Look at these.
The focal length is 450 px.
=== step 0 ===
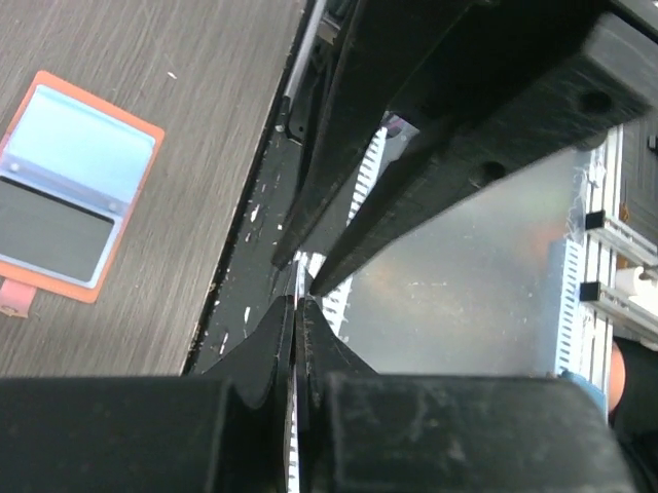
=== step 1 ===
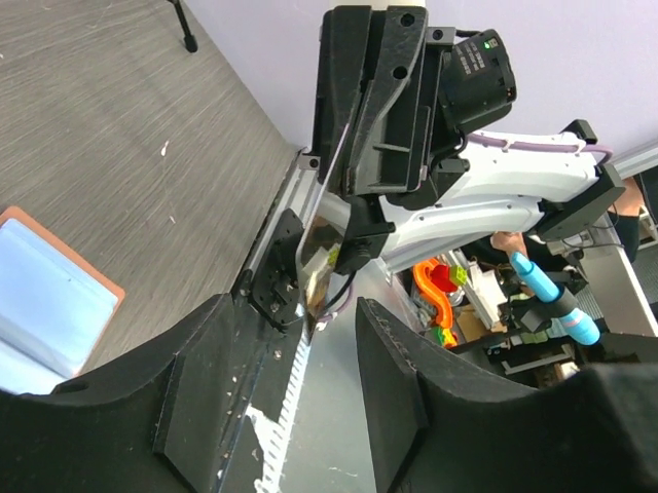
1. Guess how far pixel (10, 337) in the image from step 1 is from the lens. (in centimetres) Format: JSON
{"estimate_cm": 26.2}
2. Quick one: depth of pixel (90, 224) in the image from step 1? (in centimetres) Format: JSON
{"estimate_cm": 35.4}
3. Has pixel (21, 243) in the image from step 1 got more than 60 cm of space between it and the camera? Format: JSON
{"estimate": false}
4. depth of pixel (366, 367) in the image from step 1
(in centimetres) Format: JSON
{"estimate_cm": 12.5}
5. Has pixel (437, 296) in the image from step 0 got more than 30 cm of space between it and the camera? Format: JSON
{"estimate": true}
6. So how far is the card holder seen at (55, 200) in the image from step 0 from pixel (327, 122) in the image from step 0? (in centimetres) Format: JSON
{"estimate_cm": 28.6}
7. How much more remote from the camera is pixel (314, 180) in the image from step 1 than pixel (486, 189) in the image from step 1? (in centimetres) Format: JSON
{"estimate_cm": 32.6}
